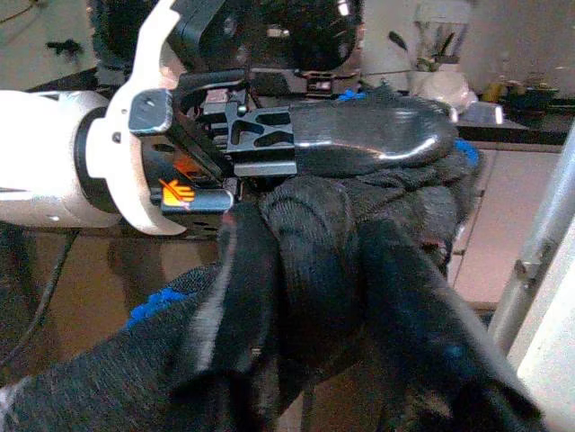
Which is closer: the point at (192,228), the point at (537,293)?
=> The point at (192,228) is nearer.
Which is closer: the point at (111,123), the point at (303,290)?
=> The point at (303,290) is nearer.
Which is closer: the point at (47,129), the point at (266,263)?
=> The point at (266,263) is nearer.
Less than 4 cm from the camera: is that where the point at (322,254) is?
=> No
Can you measure the point at (192,228) to the point at (537,293)?
=> Straight line: 34.9 cm.
What is the distance between the point at (47,129) and the point at (322,254), measured point to point?
=> Around 13.1 cm, point to point.
